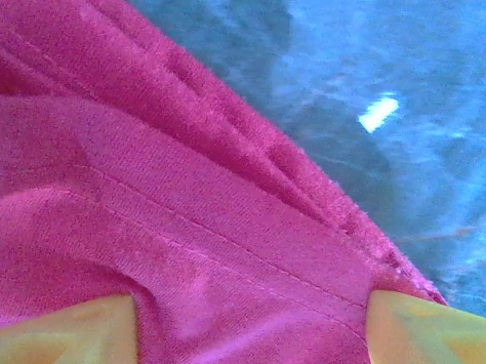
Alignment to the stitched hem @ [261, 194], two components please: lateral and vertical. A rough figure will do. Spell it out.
Zero centimetres to the right / three centimetres up

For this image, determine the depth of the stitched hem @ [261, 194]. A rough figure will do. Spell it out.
Eight centimetres

